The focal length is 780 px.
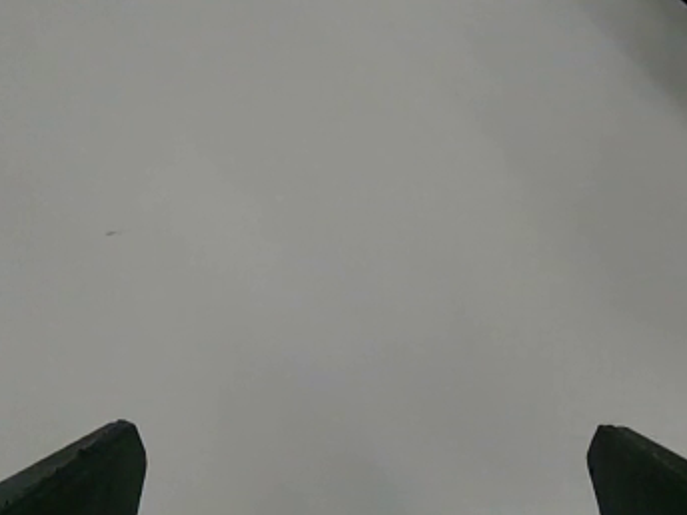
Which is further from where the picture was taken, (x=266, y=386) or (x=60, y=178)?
(x=60, y=178)

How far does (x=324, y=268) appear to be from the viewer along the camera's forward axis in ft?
1.424

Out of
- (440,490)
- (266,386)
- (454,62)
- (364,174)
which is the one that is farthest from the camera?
(454,62)

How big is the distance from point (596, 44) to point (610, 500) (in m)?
0.426

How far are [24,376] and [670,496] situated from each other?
37.2cm

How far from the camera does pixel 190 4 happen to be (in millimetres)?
539

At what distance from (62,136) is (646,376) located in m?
0.366

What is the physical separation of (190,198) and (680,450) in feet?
0.984

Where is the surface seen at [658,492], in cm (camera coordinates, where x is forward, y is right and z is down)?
(11.2, 4.8, 3.5)

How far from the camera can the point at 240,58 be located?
1.684ft

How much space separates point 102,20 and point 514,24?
0.268 meters

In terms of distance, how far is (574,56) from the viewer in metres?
0.502

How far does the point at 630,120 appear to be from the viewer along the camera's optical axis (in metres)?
0.475

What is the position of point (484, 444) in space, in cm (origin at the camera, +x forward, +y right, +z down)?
(37.9, 7.0, 9.3)

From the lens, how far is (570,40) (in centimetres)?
50.9

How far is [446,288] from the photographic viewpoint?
1.392 ft

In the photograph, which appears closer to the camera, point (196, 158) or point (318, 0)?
point (196, 158)

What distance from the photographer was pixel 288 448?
38.4 centimetres

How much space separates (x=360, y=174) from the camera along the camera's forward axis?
46.5 cm

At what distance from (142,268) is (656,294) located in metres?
0.282

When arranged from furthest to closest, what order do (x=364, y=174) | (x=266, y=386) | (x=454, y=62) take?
1. (x=454, y=62)
2. (x=364, y=174)
3. (x=266, y=386)

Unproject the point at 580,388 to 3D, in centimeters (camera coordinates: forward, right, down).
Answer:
(39.1, 12.2, 6.7)

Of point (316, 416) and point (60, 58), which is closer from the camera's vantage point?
point (316, 416)
